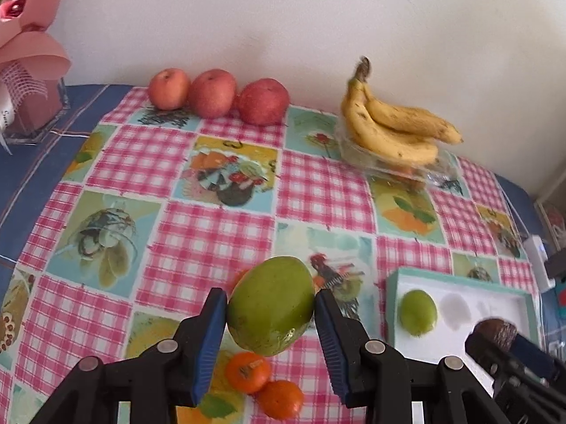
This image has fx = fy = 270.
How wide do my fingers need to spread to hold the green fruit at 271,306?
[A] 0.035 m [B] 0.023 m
A

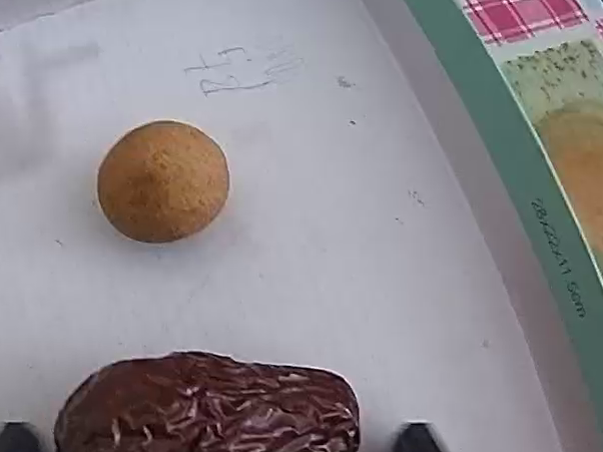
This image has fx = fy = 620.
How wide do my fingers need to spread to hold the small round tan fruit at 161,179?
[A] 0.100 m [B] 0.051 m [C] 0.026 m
C

